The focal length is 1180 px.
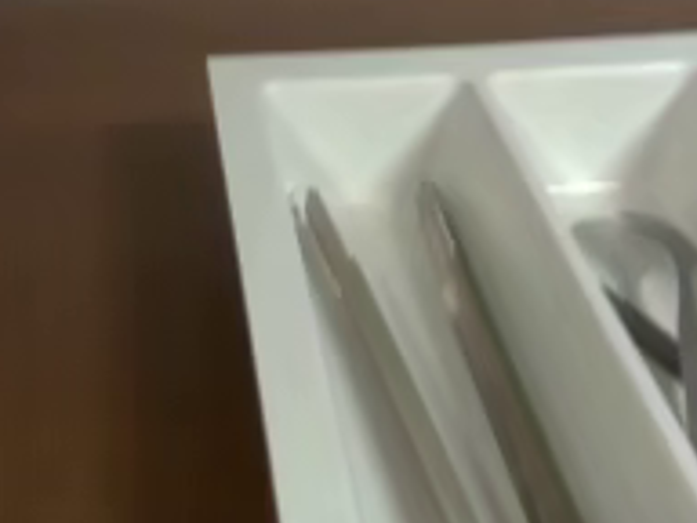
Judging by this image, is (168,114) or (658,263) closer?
(658,263)

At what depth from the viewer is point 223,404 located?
13.99 inches

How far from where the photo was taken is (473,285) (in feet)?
1.312

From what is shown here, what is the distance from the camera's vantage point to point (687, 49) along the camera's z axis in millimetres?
445

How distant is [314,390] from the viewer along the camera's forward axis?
0.960 feet

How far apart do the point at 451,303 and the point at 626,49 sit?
119 millimetres

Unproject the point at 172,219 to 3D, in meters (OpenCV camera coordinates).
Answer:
(-0.065, -0.015, 0.429)

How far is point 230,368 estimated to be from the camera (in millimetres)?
367

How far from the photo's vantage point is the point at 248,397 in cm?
35.9

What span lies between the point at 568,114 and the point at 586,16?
15.7 centimetres

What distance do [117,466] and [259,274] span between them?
0.068 metres

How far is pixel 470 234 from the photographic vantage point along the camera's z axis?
0.412 metres

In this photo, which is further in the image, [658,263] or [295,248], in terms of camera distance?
[658,263]

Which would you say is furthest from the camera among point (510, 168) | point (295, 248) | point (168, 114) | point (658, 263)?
point (168, 114)

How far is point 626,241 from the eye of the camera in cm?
43.8

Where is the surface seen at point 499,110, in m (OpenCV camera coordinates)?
(0.049, -0.052, 0.415)

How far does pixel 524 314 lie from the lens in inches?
14.52

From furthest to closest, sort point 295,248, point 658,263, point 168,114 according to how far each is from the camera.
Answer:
1. point 168,114
2. point 658,263
3. point 295,248

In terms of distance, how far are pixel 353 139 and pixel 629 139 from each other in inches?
3.92

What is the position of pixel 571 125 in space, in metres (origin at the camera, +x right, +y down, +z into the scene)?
(0.077, -0.049, 0.442)

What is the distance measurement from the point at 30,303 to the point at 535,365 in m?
0.161

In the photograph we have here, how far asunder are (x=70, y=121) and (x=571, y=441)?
25.0 cm

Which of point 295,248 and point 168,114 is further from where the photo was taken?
point 168,114
